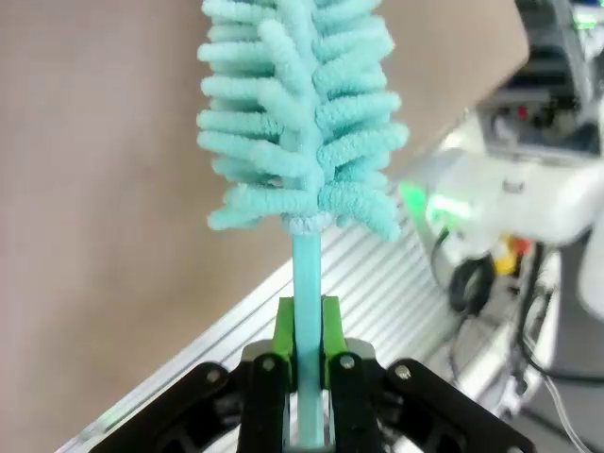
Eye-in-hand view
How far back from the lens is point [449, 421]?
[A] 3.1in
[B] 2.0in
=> A
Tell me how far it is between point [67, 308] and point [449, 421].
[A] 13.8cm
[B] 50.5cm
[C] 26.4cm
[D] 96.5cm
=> C
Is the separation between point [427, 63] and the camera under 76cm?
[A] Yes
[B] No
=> A
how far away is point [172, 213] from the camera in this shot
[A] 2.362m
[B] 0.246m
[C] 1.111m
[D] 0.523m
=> B
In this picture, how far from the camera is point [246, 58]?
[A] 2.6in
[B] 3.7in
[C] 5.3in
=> B
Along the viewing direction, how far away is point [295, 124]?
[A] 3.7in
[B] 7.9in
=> A
